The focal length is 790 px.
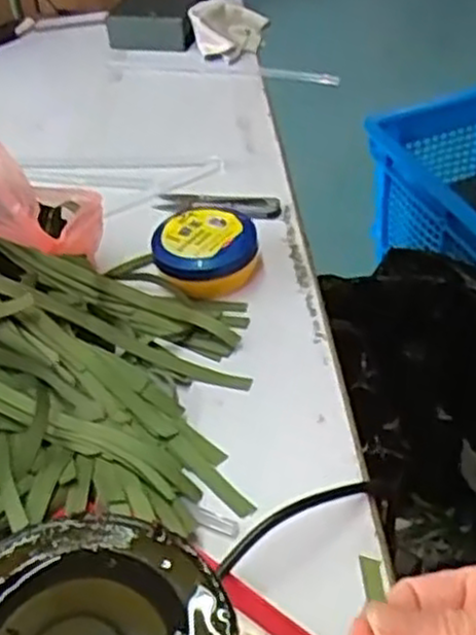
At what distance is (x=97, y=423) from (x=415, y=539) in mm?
746

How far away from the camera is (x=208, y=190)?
630mm

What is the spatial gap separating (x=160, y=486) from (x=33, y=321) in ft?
0.439

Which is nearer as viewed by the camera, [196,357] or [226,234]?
[196,357]

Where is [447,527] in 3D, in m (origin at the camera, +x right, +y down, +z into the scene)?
(0.284, 0.284, 1.065)

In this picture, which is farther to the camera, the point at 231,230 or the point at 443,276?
the point at 443,276

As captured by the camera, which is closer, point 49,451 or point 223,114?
point 49,451

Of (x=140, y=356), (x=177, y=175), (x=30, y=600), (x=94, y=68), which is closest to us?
(x=30, y=600)

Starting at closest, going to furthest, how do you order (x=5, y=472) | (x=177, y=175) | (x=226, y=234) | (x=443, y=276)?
(x=5, y=472) < (x=226, y=234) < (x=177, y=175) < (x=443, y=276)

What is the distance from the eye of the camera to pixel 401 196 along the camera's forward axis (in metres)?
1.107

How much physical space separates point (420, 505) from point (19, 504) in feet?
2.772

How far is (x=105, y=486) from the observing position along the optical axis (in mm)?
407

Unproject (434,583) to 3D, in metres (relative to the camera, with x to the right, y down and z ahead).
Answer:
(0.073, 0.099, 0.291)

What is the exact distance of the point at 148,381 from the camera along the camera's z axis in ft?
1.518

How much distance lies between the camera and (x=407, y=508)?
3.768 feet

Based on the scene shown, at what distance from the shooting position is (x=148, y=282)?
21.65 inches

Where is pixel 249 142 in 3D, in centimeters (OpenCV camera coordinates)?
(1.0, -15.2, 68.8)

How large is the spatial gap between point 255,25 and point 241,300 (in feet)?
1.346

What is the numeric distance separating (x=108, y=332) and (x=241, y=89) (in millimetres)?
362

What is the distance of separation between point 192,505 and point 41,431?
0.331 ft

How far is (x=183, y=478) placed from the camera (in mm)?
422

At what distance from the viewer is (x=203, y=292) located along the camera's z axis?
533mm

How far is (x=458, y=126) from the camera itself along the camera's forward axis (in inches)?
46.91
